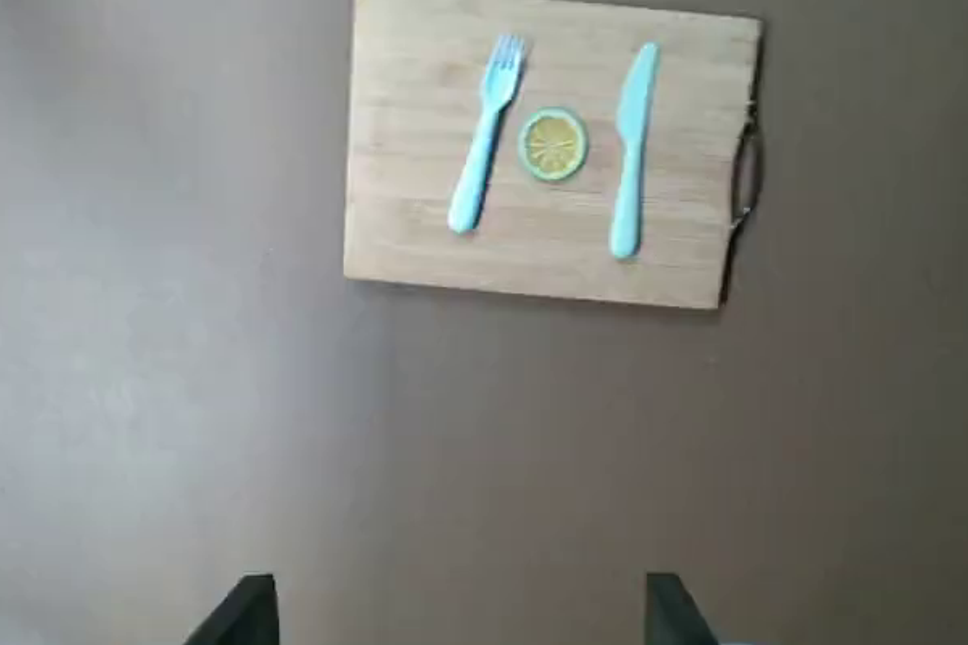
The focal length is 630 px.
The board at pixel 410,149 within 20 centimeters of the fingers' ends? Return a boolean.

false

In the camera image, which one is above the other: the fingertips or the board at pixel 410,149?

the board at pixel 410,149

